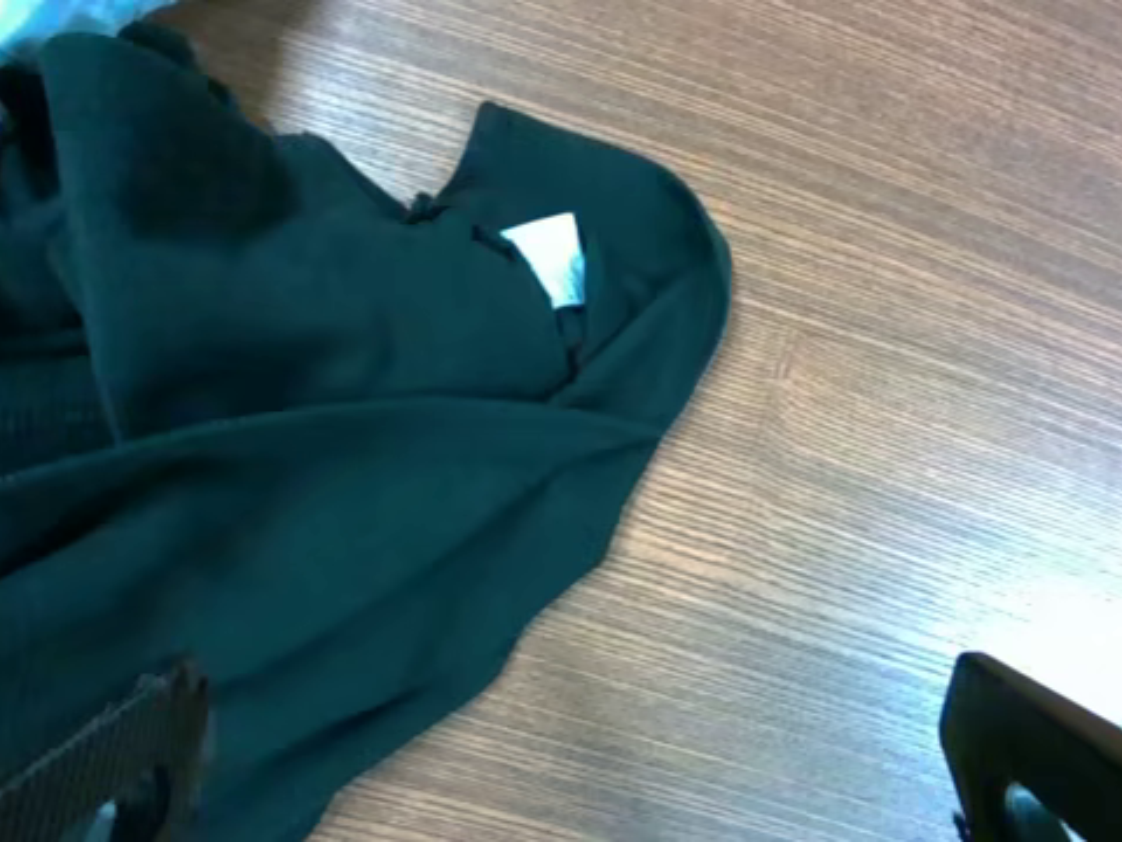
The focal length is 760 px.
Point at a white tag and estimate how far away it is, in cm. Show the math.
Pixel: (548, 253)
Edge pixels: (537, 221), (559, 308)
Apparent span = √((559 - 537)² + (308 - 221)²) = 90 px
Real span ≈ 2.8 cm
Depth = focal length · real span / apparent span = 760 · 2.8 / 90 = 23.6 cm
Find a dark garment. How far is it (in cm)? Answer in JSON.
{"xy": [305, 471], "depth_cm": 18.4}
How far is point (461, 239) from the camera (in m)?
0.211
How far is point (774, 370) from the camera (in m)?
0.265
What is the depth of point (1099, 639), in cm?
27.4
